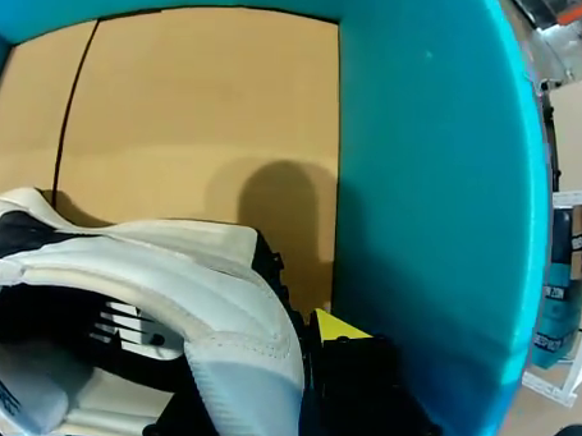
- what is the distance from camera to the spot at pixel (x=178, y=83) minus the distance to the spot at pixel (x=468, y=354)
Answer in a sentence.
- The distance from the camera to the spot at pixel (x=178, y=83) exceeds that to the spot at pixel (x=468, y=354) by 10.2 centimetres.
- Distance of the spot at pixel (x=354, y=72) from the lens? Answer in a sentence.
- Relative to the camera, the spot at pixel (x=354, y=72) sits at a depth of 14.7 centimetres.
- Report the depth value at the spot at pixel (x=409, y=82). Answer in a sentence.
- From the lens, the spot at pixel (x=409, y=82) is about 9.0 centimetres away.
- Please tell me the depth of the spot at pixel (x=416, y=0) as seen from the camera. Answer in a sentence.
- The camera depth at the spot at pixel (x=416, y=0) is 7.4 centimetres.
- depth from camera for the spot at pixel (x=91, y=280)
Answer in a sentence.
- The camera is separated from the spot at pixel (x=91, y=280) by 7.5 centimetres.
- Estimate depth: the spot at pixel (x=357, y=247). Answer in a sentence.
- The depth of the spot at pixel (x=357, y=247) is 14.3 centimetres.
